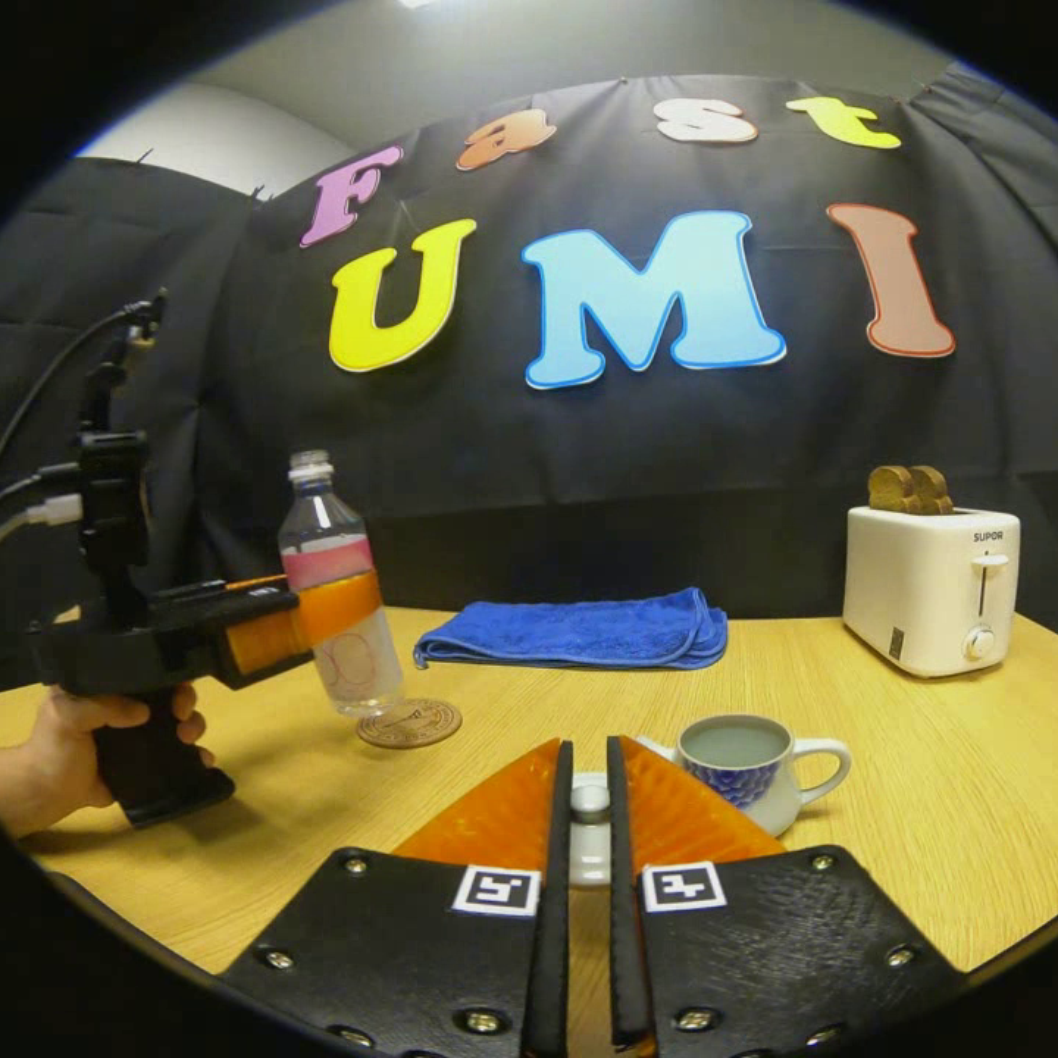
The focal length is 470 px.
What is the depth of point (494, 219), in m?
0.581
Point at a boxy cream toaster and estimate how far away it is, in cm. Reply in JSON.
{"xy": [930, 578], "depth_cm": 31.3}
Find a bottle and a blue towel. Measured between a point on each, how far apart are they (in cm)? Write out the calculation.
Bottle: at (324, 531), depth ~ 24.8 cm
Blue towel: at (644, 634), depth ~ 49.2 cm
Difference in the image plane ~ 24.8 cm
Depth difference = 49.2 - 24.8 = 24.4 cm
Straight-line distance = sqrt(difference in the image plane**2 + depth difference**2) = sqrt(24.8**2 + 24.4**2) = 34.8 cm
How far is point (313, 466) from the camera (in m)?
0.259
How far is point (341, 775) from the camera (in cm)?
26.7
